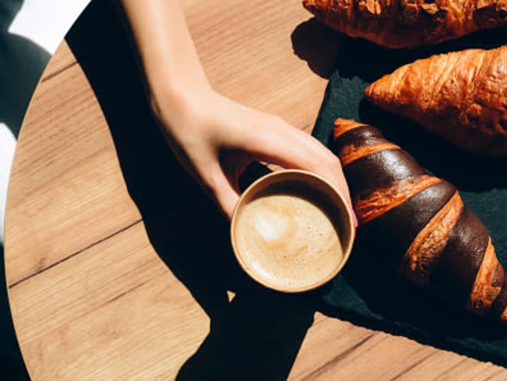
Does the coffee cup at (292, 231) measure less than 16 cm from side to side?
Yes.

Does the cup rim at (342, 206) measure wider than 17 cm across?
No.

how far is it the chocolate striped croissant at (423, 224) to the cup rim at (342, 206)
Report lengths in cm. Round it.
Roughly 7 cm.

